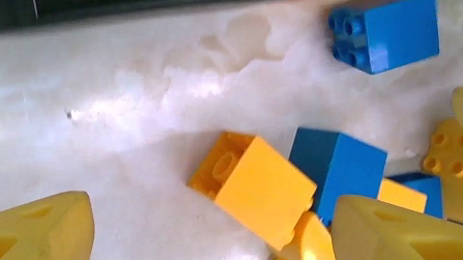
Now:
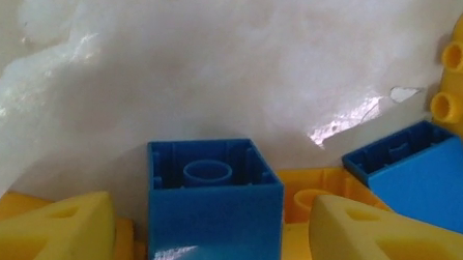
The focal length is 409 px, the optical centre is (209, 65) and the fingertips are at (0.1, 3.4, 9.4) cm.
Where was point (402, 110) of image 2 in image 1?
[409, 162]
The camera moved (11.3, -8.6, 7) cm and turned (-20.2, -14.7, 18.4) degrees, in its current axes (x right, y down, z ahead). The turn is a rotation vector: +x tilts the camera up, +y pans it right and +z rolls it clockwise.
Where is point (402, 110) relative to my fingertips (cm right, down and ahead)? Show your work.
Same point in image 1: (409, 162)
Lens distortion: small
Corrected for the turn = (409, 162) rotated by (20.2, 14.7, -18.4) degrees = (564, -79)
Disparity in y = -79 - 110 = -189 px
Pixels from centre = -79 - 65 = -144 px
Depth = (focal length * move down - pixels from centre * move ahead) / disparity = (409 * (-8.6) - (-144) * 7) / (-189) = (-3517.4 - (-1008)) / (-189) = -2509.4 / (-189) = 13.3 cm
Right of the camera = (x - centre x) * depth / focal length = (402 - 209) * 13.3 / 409 = 6.3 cm
Down from the camera = (y - centre y) * depth / focal length = (110 - 65) * 13.3 / 409 = 1.5 cm
From the fingertips = (right, down, depth) - fingertips = (6.3, 1.5, 13.3) - (0.1, 3.4, 9.4) = (6.2, -1.9, 3.9) cm
Would closing now pinch that exact spot? no
